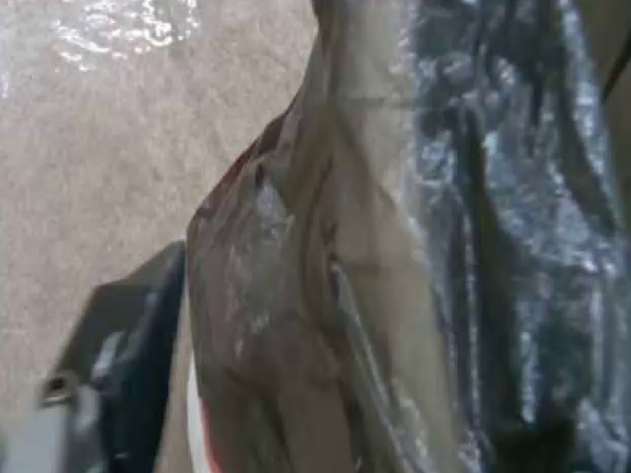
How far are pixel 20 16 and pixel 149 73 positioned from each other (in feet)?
0.270

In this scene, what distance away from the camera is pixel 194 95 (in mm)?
338

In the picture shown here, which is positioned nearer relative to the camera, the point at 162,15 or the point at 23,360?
the point at 23,360

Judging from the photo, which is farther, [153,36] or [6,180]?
[153,36]

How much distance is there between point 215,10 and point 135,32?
6.2cm

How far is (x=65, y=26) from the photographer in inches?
12.09

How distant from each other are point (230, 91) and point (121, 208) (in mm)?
103

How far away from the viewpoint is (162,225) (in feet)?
1.009

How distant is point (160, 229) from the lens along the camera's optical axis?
0.307m

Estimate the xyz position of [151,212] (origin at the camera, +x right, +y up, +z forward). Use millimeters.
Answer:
(-104, 11, 306)

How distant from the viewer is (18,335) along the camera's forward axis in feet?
0.842

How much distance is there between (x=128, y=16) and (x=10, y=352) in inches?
7.15

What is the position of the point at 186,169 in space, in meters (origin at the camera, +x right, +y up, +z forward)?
(-0.086, 0.033, 0.323)

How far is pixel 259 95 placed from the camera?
0.363 m

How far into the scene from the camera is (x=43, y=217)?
276 mm

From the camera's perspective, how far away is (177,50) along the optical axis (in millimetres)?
340

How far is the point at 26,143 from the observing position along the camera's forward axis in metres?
0.280

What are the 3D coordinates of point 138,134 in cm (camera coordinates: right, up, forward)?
(-11.5, 4.9, 31.4)

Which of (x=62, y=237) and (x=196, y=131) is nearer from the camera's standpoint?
(x=62, y=237)

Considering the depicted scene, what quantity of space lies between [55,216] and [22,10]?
10.4cm

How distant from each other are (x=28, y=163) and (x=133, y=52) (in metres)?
0.090
